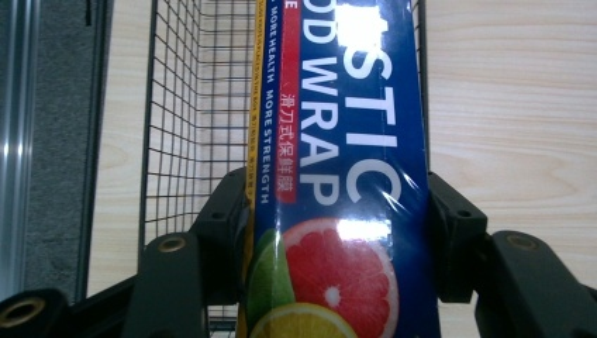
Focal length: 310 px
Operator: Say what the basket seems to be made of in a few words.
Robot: Black metal wire
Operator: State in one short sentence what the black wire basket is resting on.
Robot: The basket is on a light wood-grain surface.
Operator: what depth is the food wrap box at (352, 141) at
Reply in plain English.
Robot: In this image, the depth of the food wrap box at (352, 141) is roughly 8.5 cm.
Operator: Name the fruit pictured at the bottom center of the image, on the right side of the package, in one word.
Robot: Grapefruit
